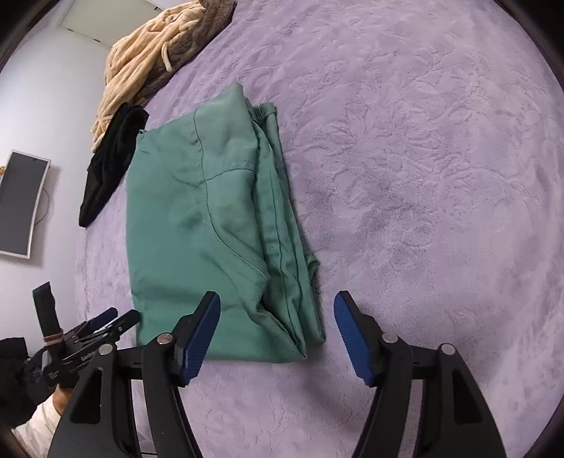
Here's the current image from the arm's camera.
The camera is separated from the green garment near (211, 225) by 17 cm.
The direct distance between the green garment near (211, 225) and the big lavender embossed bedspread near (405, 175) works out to 16 cm.
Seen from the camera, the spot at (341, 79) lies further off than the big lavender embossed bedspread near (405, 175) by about 4 cm.
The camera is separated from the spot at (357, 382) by 13 cm.
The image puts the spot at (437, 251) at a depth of 12 cm.
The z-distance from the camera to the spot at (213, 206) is 17 cm.
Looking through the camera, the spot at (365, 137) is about 16 cm away.
